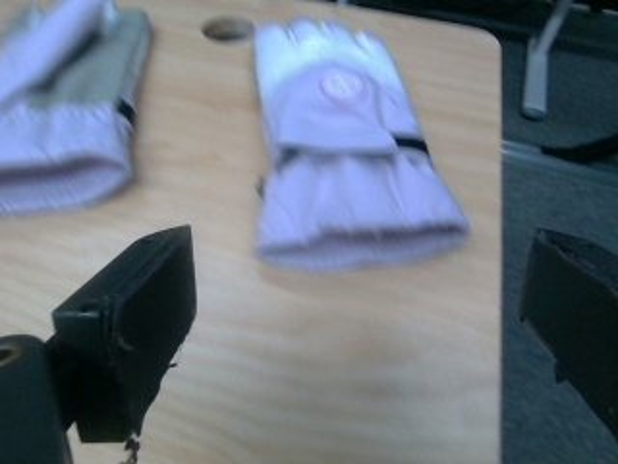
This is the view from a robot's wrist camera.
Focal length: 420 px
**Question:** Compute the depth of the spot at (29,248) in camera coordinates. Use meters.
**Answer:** Roughly 0.238 m

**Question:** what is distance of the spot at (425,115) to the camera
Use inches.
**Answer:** Roughly 12.8 in

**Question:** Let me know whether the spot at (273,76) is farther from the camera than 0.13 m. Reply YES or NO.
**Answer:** YES

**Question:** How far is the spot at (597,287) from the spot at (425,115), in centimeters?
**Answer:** Roughly 27.9 cm

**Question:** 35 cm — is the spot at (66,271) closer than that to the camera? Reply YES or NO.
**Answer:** YES

